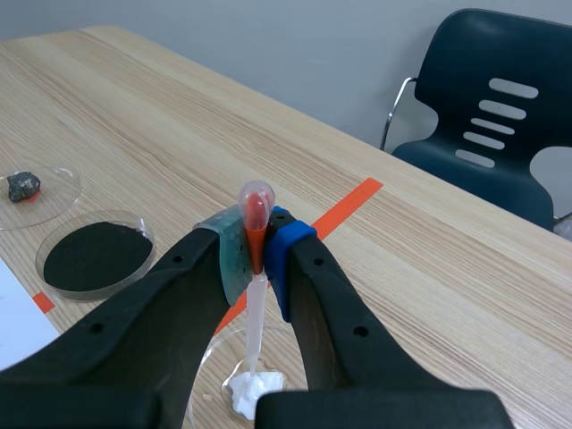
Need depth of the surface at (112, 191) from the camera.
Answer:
35.7 cm
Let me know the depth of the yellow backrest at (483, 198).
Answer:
I don't see the yellow backrest anywhere in the frame.
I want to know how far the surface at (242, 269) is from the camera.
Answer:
11.0 cm
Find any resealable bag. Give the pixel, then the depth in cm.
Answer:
The camera can't see the resealable bag from here.
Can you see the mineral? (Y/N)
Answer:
Y
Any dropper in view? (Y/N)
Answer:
Y
